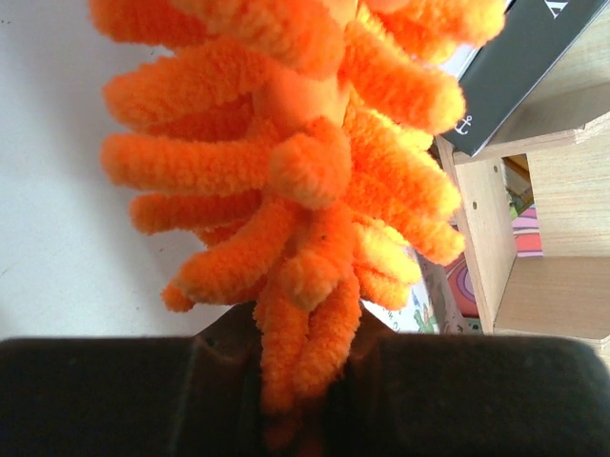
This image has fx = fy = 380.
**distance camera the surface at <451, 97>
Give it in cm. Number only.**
7.5

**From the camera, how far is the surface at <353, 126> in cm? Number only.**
8.8

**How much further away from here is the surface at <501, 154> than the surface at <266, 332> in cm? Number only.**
20.8

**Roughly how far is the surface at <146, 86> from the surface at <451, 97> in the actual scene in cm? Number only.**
6.2

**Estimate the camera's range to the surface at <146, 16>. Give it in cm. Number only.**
7.8

